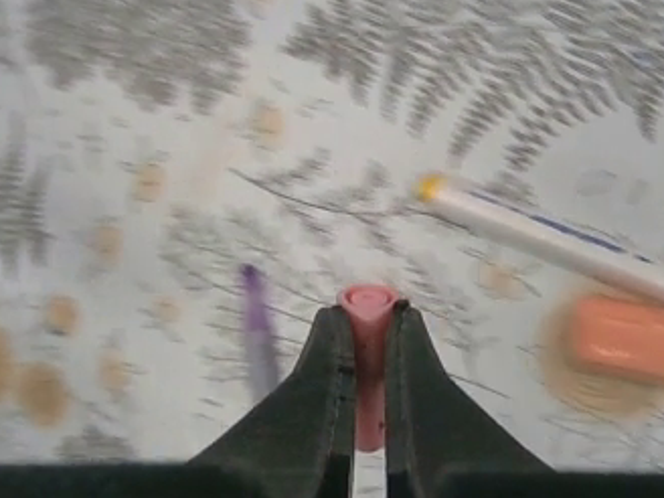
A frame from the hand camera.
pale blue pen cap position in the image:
not in this picture
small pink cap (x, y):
(367, 306)
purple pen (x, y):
(258, 324)
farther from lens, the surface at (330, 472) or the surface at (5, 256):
the surface at (5, 256)
